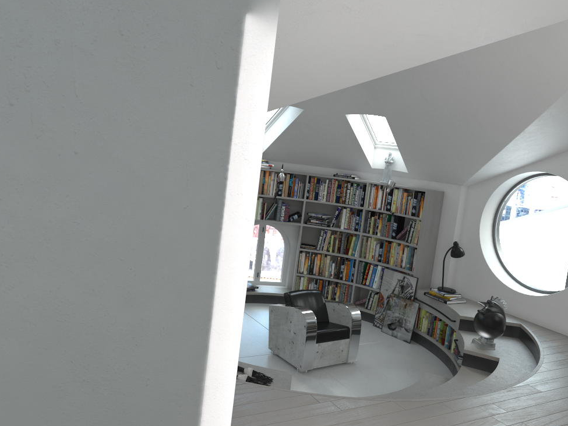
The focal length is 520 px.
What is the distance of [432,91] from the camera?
5403 mm

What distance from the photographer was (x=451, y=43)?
333 cm

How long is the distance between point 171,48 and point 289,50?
131cm

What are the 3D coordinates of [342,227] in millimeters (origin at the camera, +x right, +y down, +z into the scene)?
(891, 219, 7841)

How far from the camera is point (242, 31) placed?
221cm

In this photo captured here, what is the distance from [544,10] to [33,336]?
321 cm

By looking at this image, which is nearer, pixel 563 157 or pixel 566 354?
pixel 566 354

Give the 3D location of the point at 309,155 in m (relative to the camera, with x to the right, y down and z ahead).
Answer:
(0.38, -0.87, 7.85)

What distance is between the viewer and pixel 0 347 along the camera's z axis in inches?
76.0

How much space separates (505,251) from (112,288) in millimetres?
25813

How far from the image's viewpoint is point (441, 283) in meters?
7.14

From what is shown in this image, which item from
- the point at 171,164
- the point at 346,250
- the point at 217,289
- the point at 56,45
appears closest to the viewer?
the point at 56,45

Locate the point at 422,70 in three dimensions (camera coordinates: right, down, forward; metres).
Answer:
(1.40, -1.43, 5.19)

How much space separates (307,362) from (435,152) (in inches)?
120

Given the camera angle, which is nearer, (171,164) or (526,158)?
(171,164)

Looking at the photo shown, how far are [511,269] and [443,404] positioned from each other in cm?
2035

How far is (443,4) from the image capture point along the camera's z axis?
2.91m

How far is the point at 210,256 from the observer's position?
2.31 meters

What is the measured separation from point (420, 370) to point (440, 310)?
89 centimetres

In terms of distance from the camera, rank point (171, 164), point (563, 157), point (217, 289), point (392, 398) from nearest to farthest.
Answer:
point (171, 164), point (217, 289), point (392, 398), point (563, 157)

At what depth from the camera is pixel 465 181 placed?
6.74 m

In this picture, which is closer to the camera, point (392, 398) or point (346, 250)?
point (392, 398)

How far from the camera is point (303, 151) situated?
7748mm
